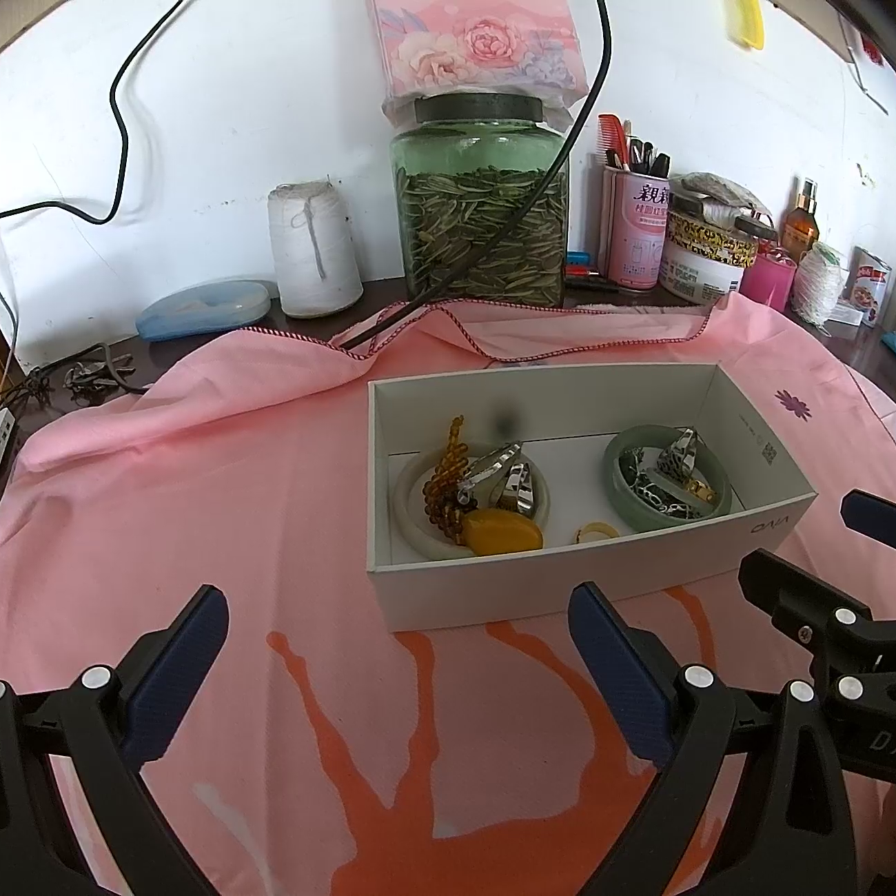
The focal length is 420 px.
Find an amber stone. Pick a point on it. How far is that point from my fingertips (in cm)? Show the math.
Where the fingertips would meet: at (398, 578), depth ~ 13.1 cm
Amber stone: at (502, 533), depth ~ 15.5 cm
Forward = object depth - fingertip depth = 15.5 - 13.1 = 2.4 cm
Right of the fingertips ~ 3.9 cm
Down from the fingertips ~ -1.1 cm
Distance = sqrt(forward**2 + right**2 + down**2) = sqrt(2.4**2 + 3.9**2 + (-1.1)**2) = 4.7 cm
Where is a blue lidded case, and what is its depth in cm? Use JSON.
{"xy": [205, 311], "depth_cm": 35.1}
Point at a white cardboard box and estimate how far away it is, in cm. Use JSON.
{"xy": [559, 582], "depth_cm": 12.8}
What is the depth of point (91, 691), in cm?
5.7
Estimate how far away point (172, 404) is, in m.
0.225
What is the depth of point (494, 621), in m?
0.149
